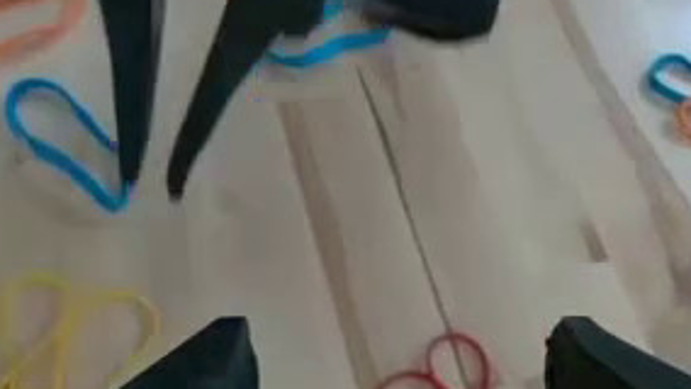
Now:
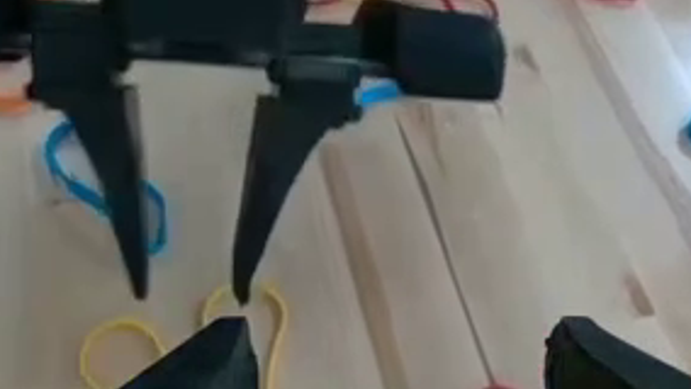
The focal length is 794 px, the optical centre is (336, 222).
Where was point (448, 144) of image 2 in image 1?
[410, 95]
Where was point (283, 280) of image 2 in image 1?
[244, 234]
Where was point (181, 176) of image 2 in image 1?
hidden
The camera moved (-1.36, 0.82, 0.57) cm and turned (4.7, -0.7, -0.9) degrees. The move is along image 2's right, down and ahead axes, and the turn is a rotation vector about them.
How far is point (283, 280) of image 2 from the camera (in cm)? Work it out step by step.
Match in image 1: (244, 234)
Lens distortion: small
With the camera's turn undone = (244, 234) rotated by (-4.7, 0.7, 0.9) degrees = (253, 298)
Parallax in x = 253 − 283 = -30 px
Pixels from centre = 253 − 336 = -83 px
Depth = (focal length × move right − pixels from centre × move ahead) ÷ parallax = (794 × (-1.36) − (-83) × 0.57) ÷ (-30) = (-1079.84 − (-47.31)) ÷ (-30) = -1032.53 ÷ (-30) = 34.4 cm
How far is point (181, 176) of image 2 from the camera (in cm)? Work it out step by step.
Match in image 1: hidden, so can't triangulate
Depth ≈ 35.6 cm
